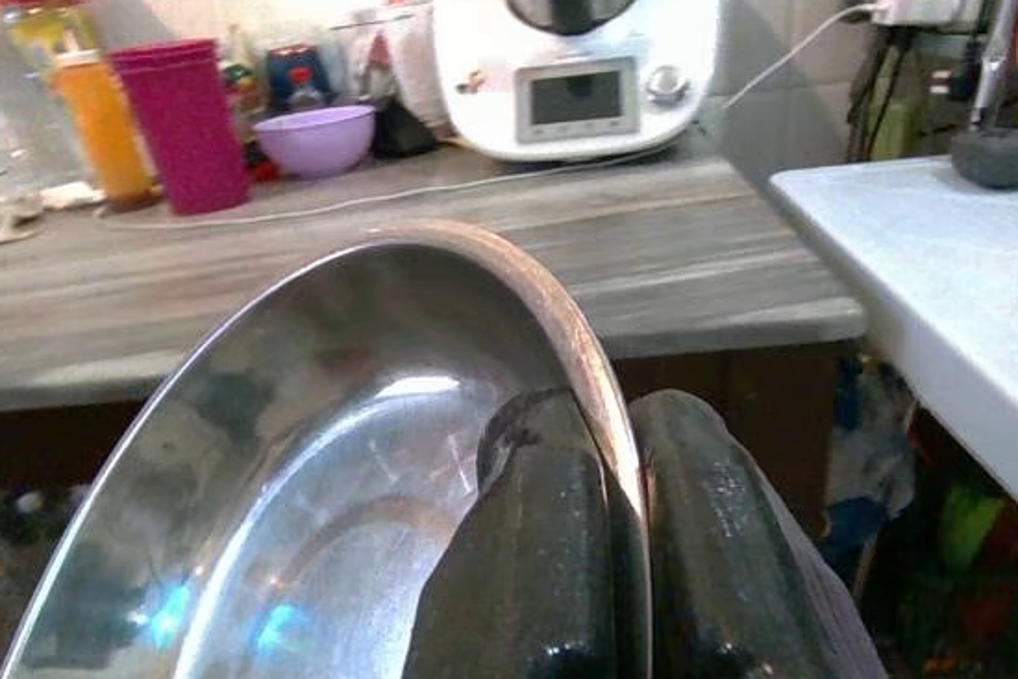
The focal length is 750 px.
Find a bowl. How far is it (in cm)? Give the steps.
Location: (308, 143)
Endpoints: (265, 152), (373, 134)
Apparent span = sqrt((373 - 265)^2 + (152 - 134)^2) = 109 px
True span ≈ 12.2 cm
Depth = focal length * true span / apparent span = 750 * 12.2 / 109 = 83.9 cm
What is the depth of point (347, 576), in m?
0.170
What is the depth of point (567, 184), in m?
0.693
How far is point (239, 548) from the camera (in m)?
0.187
